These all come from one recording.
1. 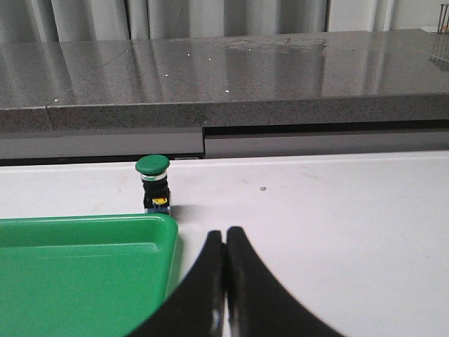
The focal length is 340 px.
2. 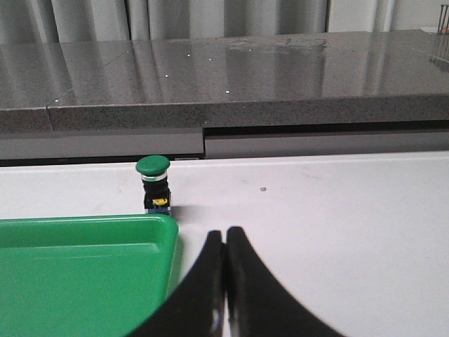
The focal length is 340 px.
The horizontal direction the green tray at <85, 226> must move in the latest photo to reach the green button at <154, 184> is right.
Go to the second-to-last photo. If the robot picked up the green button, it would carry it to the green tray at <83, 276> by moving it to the left in the frame.
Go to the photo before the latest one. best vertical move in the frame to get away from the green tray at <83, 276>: up
